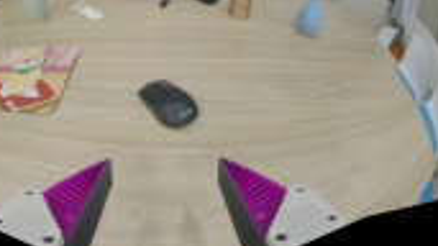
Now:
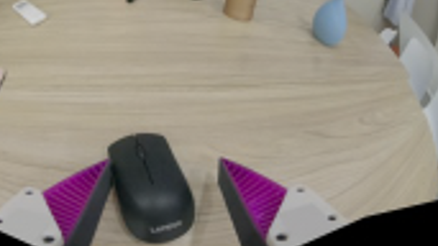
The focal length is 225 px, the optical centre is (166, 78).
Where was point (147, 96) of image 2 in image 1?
[176, 59]
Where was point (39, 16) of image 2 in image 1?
[98, 15]
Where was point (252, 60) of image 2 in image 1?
[243, 43]
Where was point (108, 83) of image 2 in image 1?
[153, 53]
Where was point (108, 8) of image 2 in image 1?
[148, 11]
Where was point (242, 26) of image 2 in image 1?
[240, 23]
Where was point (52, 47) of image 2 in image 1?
[113, 34]
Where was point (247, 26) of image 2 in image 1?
[245, 23]
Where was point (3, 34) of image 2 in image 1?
[71, 26]
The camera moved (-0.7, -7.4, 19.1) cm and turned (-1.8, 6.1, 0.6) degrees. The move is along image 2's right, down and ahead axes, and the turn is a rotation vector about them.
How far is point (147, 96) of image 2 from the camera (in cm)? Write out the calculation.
In image 1: (176, 59)
Lens distortion: small
Without the rotation = (176, 59) rotated by (1.8, -6.1, -0.6) degrees = (152, 52)
Parallax in y = 52 - 96 = -44 px
Pixels from centre = 52 - 78 = -26 px
Depth = (focal length × move down - pixels from centre × move ahead) / parallax = (225 × (-7.4) - (-26) × 19.1) / (-44) = (-1665 - (-496.6)) / (-44) = -1168.4 / (-44) = 26.6 cm
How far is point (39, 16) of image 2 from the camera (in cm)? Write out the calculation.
In image 1: (98, 15)
Lens distortion: too large to triangulate
Estimated depth ≈ 37.6 cm
